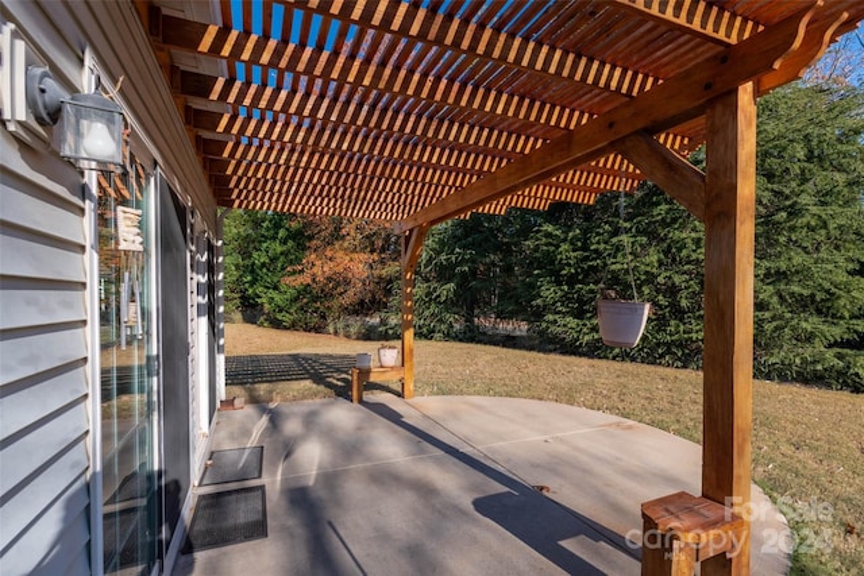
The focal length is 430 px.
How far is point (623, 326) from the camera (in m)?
2.389
